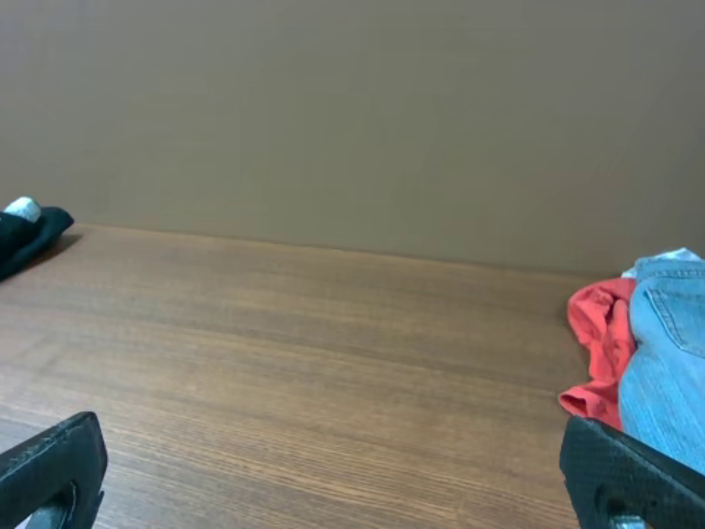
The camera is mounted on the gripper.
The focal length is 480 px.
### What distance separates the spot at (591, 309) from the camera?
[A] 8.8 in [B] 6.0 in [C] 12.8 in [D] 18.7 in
[D] 18.7 in

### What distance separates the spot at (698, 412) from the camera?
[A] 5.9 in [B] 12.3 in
[B] 12.3 in

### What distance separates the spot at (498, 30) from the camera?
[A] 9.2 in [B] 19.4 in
[B] 19.4 in

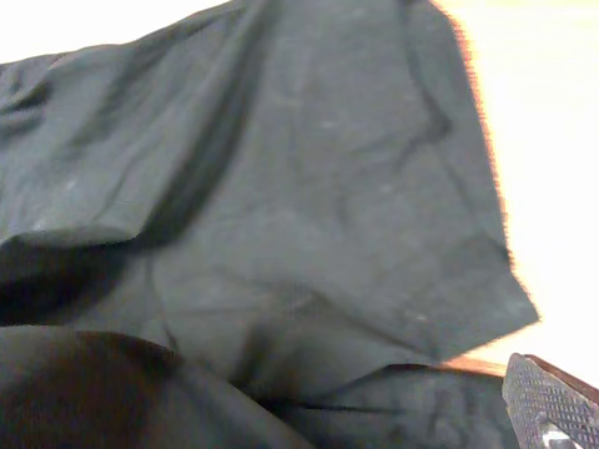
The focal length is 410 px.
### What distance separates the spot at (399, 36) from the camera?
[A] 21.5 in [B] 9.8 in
[B] 9.8 in

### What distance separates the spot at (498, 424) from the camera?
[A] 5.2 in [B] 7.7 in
[B] 7.7 in

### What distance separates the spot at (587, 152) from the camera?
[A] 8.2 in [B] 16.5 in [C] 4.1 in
[A] 8.2 in

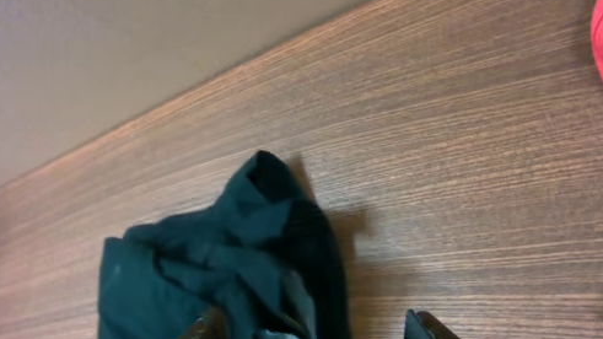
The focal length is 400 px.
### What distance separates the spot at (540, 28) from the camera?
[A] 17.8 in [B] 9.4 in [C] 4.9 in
[B] 9.4 in

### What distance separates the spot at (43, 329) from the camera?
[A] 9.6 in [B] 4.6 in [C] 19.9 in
[C] 19.9 in

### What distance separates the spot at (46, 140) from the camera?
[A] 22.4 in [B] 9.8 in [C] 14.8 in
[A] 22.4 in

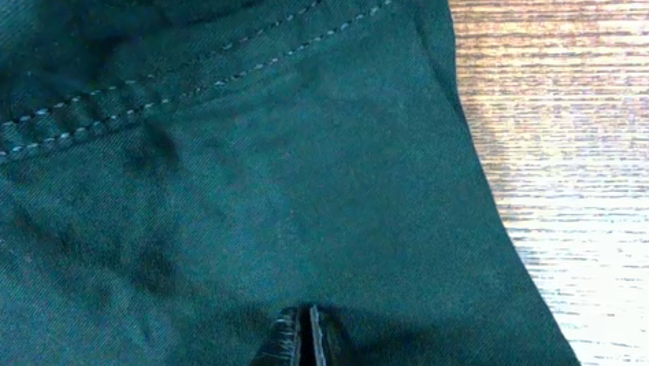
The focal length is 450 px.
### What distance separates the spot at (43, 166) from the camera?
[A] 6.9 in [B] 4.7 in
[B] 4.7 in

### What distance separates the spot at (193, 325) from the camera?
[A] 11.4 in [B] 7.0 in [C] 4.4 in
[C] 4.4 in

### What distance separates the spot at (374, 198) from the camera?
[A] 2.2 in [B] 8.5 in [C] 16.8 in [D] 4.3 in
[D] 4.3 in

